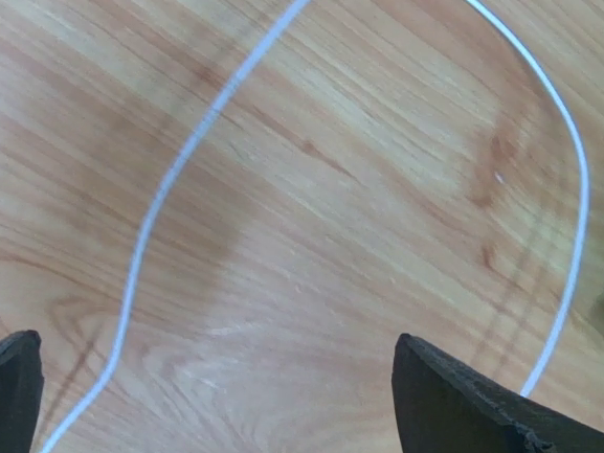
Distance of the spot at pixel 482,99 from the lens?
0.237 meters
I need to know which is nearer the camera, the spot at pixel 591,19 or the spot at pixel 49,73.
the spot at pixel 49,73
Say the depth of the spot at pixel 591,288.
0.263 meters
